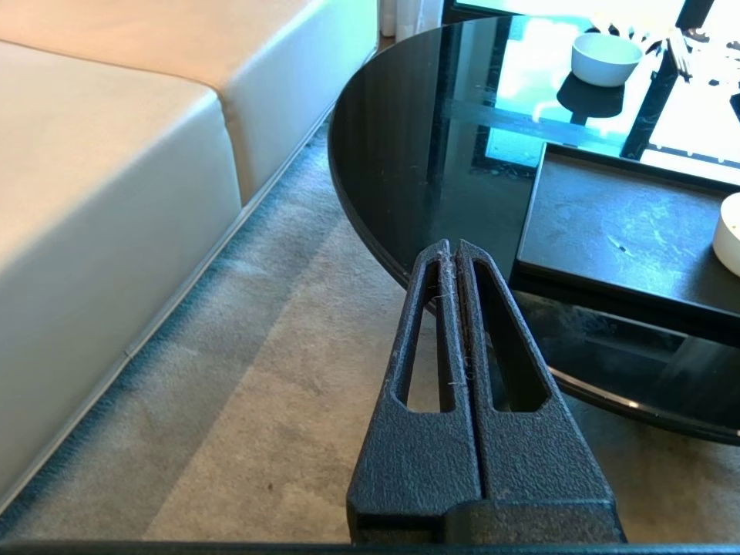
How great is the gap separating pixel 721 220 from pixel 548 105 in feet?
1.176

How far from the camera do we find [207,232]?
0.948 m

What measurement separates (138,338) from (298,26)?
707 millimetres

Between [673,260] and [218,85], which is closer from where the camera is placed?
[673,260]

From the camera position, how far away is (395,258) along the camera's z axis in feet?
1.715

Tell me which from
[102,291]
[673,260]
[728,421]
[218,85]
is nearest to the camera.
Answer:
[728,421]

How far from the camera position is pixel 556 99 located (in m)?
0.789

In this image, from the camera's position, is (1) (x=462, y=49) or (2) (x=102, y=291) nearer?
(2) (x=102, y=291)

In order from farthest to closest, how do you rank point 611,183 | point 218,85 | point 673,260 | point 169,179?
point 218,85 > point 169,179 > point 611,183 > point 673,260

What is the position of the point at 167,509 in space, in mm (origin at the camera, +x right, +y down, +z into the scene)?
(-306, 354, 782)

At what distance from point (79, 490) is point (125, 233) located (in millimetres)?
417

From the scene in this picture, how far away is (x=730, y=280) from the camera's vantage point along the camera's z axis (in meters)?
0.501

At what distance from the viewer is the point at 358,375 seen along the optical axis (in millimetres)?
945

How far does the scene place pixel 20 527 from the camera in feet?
2.523

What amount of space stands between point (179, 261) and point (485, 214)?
547 millimetres

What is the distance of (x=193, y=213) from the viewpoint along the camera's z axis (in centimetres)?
87.9

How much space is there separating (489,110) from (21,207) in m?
0.620

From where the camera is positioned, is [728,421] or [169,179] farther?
[169,179]

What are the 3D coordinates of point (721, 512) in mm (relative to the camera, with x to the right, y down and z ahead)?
(566, 379, 756)

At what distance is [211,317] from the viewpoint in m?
1.056

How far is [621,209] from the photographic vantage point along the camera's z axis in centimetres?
58.1

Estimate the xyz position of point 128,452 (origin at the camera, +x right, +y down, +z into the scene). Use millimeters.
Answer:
(-394, 288, 849)

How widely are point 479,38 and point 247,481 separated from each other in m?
0.883
